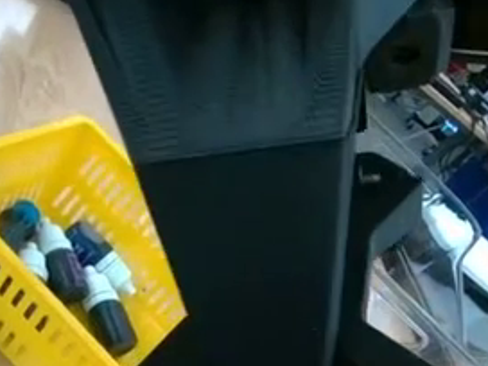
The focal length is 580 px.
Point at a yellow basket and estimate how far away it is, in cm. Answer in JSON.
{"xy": [56, 165], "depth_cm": 31.2}
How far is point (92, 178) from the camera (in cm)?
31.6
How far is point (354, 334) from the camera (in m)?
0.089
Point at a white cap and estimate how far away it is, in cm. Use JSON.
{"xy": [112, 268], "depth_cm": 30.2}
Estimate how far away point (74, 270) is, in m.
0.285
